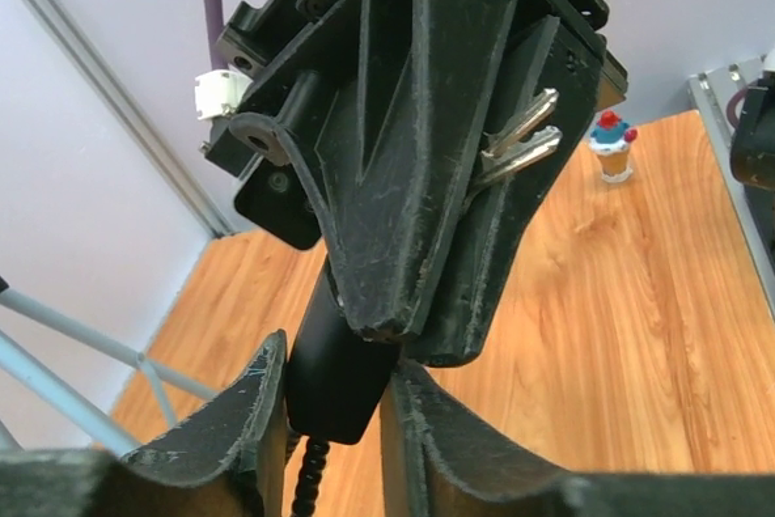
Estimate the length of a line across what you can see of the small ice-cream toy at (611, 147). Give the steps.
Actual size: about 7.0 cm
Opposite edges: (608, 181), (616, 114)
Size in the image = sqrt((616 - 608)^2 + (181 - 114)^2) = 67 px
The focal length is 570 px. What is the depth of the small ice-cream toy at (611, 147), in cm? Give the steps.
Distance = focal length * actual size / size in the image = 570 * 7.0 / 67 = 59.6 cm
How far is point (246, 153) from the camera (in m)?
0.225
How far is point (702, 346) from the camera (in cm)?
41.8
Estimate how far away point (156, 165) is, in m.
0.909
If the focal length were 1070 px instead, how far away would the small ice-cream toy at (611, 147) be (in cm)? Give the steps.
Distance = focal length * actual size / size in the image = 1070 * 7.0 / 67 = 111.8 cm
